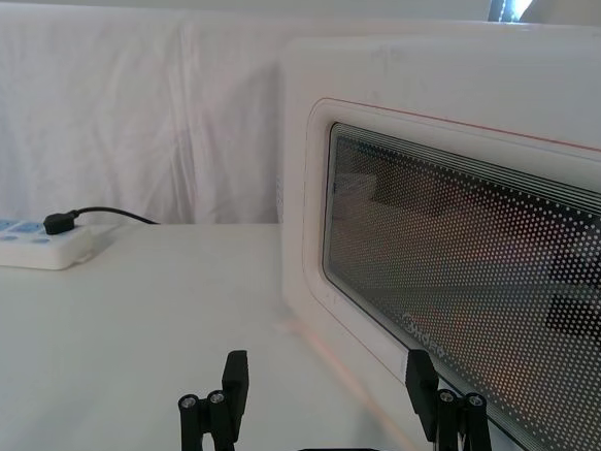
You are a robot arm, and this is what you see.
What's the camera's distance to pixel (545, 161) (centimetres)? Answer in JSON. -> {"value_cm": 16.0}
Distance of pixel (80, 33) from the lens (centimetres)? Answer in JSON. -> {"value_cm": 57.9}
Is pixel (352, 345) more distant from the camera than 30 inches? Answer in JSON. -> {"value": false}
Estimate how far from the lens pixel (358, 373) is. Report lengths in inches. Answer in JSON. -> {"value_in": 12.4}
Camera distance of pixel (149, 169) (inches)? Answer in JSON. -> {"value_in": 25.9}
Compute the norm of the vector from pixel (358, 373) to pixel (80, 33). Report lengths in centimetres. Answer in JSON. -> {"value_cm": 59.0}
